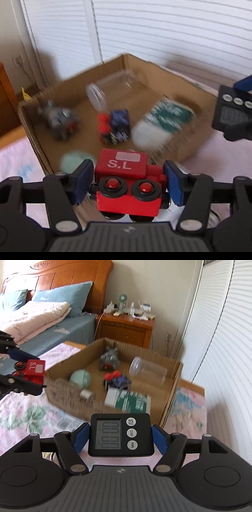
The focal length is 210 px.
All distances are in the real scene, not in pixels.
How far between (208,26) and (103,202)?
20.09 inches

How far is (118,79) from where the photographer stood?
395mm

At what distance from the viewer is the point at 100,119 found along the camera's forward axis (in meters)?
0.326

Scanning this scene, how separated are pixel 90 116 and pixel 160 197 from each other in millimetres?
297

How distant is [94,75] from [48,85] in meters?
1.249

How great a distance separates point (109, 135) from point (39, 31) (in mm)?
1158

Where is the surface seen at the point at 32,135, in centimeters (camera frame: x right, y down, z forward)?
(-14.7, 1.7, 30.9)

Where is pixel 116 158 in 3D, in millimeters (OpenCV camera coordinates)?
(-6, 22, 144)

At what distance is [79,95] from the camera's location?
1.383 feet

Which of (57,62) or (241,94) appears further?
(57,62)

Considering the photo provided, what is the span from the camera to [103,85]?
381 millimetres

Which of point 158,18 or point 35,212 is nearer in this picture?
point 35,212

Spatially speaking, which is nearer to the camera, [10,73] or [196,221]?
[196,221]

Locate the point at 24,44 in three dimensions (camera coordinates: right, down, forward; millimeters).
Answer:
(-734, -572, 1313)

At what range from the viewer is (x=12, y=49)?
1.261 metres

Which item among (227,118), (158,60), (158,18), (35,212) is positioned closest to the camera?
(227,118)

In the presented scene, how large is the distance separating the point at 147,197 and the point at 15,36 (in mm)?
1519

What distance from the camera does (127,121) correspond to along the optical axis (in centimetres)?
32.1

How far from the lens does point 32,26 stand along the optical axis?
1197 millimetres

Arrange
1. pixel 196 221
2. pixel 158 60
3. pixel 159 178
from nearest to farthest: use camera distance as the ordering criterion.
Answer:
pixel 196 221 < pixel 159 178 < pixel 158 60

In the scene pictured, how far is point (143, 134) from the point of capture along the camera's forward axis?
0.288m

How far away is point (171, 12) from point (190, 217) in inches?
22.68

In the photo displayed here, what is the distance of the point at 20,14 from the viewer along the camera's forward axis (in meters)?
1.163
